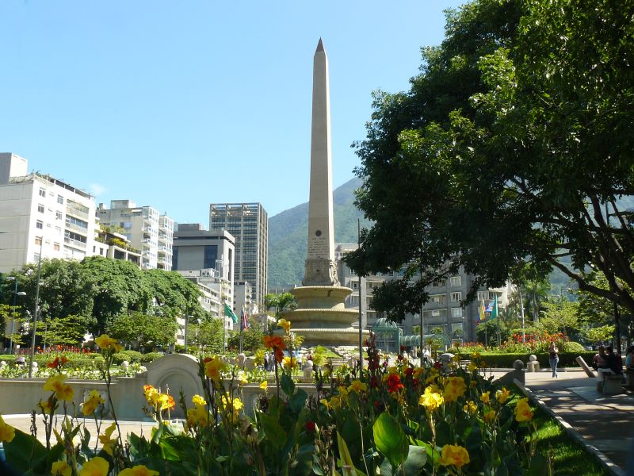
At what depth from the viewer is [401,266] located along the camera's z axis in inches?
719

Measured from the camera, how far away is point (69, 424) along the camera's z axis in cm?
326

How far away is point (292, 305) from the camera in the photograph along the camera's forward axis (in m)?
78.7

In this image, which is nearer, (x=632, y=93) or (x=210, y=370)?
(x=210, y=370)

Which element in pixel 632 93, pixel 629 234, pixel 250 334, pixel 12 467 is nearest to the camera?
pixel 12 467

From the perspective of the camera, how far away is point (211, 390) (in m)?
4.40

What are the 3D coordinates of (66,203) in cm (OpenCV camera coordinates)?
(-2715, -374, 7050)

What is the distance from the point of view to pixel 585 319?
35.9m

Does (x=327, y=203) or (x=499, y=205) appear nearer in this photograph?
(x=499, y=205)

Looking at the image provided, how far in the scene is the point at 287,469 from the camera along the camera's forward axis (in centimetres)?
288

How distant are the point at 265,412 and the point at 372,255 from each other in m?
12.9

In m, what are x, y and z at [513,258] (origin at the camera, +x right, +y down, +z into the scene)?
(4.67, 0.48, 15.40)

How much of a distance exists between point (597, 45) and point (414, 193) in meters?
7.64

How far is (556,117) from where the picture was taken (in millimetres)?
10836

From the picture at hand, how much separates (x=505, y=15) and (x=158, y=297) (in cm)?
5034

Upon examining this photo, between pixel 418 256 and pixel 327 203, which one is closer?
pixel 418 256

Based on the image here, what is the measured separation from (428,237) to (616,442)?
8157 mm

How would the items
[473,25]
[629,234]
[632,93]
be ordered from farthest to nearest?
1. [473,25]
2. [629,234]
3. [632,93]

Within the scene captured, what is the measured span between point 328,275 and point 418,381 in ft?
87.4

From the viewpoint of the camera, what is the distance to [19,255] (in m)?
62.6

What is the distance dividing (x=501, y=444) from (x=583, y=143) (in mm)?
7303

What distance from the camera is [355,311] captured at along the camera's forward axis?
34375 mm

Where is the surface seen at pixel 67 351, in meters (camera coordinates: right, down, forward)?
(-16.96, 7.69, 44.19)
